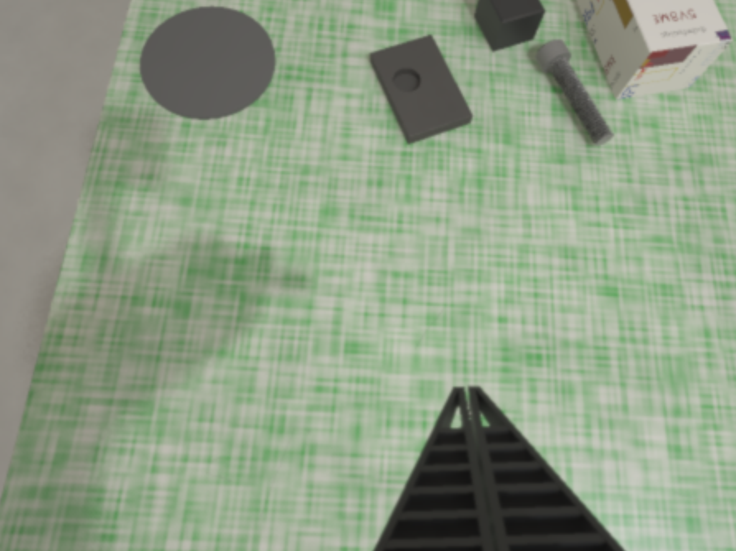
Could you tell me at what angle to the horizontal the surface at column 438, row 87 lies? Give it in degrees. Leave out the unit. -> 0
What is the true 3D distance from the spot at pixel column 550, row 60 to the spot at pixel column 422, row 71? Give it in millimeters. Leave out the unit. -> 100
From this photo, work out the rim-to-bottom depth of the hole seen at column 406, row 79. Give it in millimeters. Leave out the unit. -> 8
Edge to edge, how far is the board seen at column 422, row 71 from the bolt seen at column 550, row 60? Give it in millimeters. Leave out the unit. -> 70
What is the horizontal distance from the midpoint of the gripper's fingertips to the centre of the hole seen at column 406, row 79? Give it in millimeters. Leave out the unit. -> 247
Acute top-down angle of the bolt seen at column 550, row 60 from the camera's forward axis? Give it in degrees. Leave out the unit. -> 23
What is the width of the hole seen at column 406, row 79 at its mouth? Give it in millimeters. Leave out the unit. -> 22
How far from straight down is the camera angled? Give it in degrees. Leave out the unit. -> 15
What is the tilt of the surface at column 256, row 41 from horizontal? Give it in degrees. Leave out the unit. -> 0
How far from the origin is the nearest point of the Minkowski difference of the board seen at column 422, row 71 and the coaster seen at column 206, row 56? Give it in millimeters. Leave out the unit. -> 74
